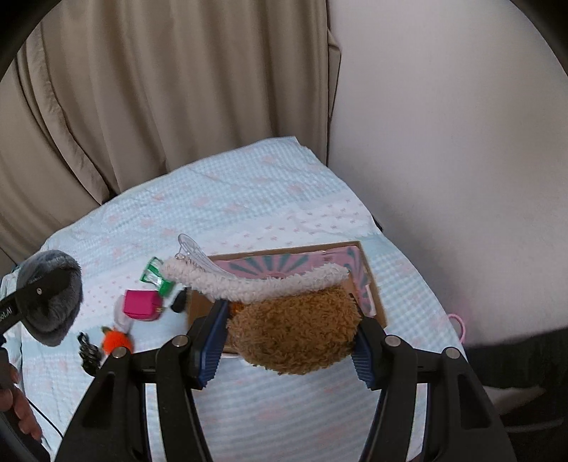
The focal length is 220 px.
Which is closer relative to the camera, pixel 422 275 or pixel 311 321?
pixel 311 321

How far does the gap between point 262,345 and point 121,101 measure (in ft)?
2.90

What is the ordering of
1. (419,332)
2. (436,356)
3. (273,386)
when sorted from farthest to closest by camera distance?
(419,332) → (273,386) → (436,356)

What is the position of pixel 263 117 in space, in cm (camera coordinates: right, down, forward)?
(-8.0, -50.5, 77.4)

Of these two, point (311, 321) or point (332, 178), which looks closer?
point (311, 321)

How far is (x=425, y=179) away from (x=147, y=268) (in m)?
0.76

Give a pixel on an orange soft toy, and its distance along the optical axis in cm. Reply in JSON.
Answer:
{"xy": [115, 341], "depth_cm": 33.3}

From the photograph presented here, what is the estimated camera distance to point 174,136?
70.7 centimetres

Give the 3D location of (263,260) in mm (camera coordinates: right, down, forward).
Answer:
(-37, 31, 400)

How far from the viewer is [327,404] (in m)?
0.29

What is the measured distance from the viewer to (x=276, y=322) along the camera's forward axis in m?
0.09

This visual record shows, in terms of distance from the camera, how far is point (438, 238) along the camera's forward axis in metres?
0.50

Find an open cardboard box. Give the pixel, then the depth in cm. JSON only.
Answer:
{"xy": [371, 286], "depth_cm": 33.3}

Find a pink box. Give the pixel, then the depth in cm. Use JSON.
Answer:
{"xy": [140, 303], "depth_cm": 40.3}

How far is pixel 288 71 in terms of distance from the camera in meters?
0.66

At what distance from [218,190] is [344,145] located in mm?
524

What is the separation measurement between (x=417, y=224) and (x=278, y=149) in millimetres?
527

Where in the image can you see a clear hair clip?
(195, 249)

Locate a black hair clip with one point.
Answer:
(87,351)

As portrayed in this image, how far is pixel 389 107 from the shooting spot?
0.49 m

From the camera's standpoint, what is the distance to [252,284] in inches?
3.99

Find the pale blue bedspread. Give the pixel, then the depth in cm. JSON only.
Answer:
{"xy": [248, 199], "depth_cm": 61.8}

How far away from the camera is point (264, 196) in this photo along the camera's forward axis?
2.032 feet
